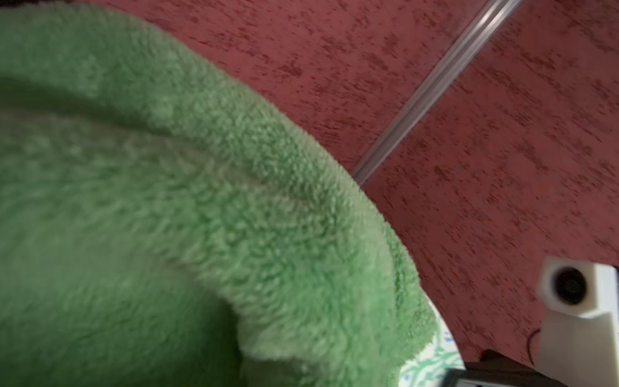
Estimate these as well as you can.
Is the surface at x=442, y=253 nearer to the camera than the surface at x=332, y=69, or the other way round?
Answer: surface at x=332, y=69
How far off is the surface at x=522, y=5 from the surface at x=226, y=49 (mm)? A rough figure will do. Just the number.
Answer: 573
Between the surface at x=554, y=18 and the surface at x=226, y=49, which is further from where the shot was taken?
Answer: surface at x=554, y=18
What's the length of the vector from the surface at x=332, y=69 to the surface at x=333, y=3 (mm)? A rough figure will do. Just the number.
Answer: 102
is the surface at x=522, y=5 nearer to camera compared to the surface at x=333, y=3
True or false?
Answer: False
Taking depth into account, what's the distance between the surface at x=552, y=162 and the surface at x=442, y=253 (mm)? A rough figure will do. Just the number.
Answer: 265
